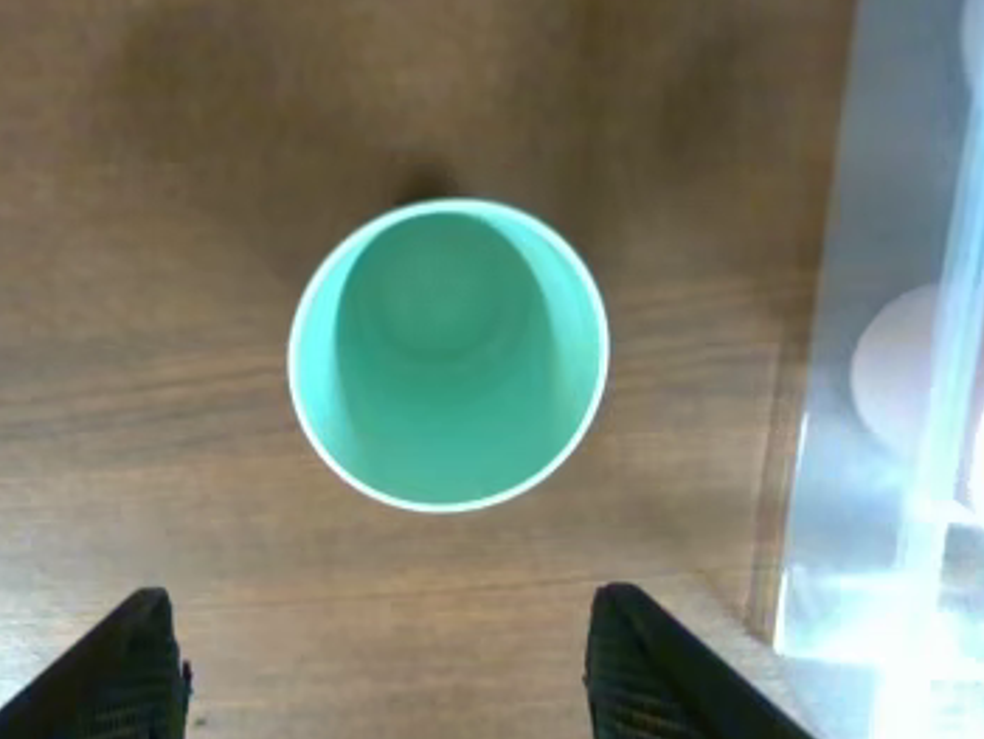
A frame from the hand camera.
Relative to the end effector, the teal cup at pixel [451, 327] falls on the right.
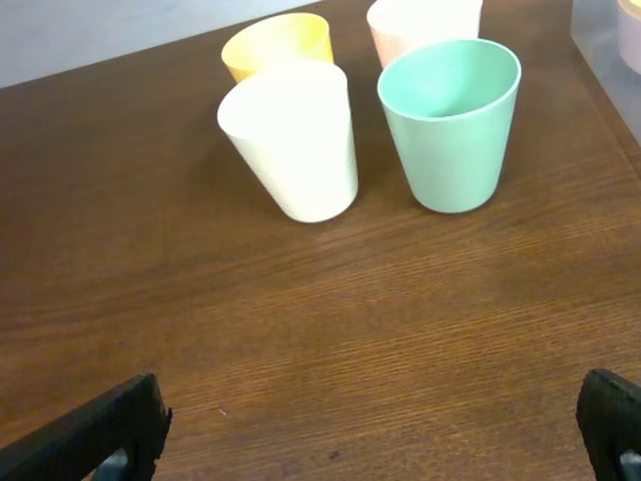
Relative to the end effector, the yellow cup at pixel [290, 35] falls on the left.
